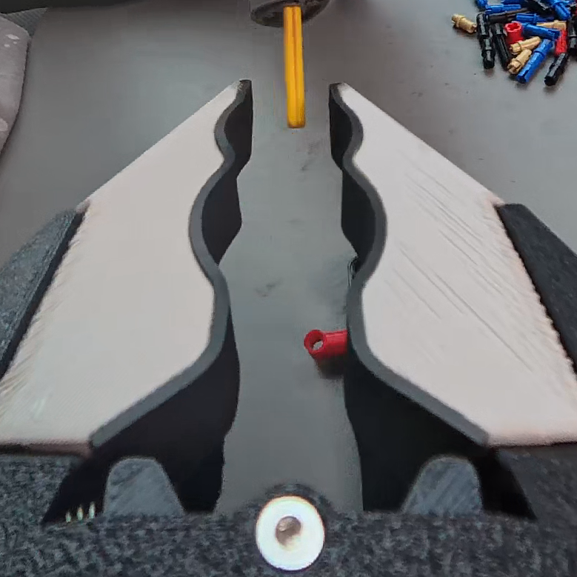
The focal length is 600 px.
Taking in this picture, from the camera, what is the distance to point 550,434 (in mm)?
69

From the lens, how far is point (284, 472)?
19.2 centimetres

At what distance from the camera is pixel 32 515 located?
63mm

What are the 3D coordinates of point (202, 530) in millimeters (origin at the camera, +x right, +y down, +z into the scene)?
(-7, 20, 58)

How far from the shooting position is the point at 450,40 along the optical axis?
25.6cm

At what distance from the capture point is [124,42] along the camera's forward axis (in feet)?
1.089

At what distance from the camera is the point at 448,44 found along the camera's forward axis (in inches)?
10.05

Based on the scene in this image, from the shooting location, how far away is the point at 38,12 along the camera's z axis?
0.385 m

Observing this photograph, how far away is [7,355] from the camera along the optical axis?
76 millimetres

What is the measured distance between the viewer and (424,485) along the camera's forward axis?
0.212 ft
